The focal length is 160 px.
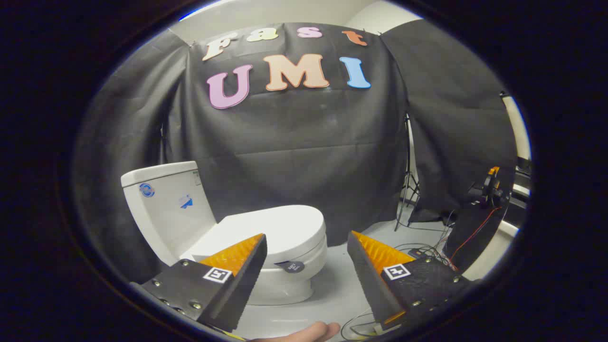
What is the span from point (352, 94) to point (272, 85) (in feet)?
1.57

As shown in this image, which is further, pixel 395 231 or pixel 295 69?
pixel 395 231

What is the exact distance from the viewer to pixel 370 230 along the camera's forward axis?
1051 mm

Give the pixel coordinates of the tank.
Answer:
(166,209)

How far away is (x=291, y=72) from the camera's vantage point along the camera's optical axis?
709 mm

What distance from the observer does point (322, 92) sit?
77.8 cm

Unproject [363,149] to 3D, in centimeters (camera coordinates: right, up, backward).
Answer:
(31.4, 17.8, -83.1)

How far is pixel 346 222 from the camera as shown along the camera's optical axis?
36.46 inches

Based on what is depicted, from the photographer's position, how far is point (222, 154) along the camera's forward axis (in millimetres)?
804

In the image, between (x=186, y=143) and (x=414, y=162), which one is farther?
(x=414, y=162)

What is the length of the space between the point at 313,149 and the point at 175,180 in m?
0.68

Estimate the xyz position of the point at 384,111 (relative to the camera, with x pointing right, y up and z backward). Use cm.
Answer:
(47.1, 46.6, -79.9)

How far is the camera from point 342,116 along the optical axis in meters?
0.81

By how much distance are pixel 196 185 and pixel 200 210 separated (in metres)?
0.13

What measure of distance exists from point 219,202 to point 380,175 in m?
1.02

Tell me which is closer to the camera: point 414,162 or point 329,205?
point 329,205

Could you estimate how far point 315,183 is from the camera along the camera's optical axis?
0.85m

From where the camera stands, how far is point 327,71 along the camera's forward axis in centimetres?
74.1

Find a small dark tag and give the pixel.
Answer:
(290, 266)
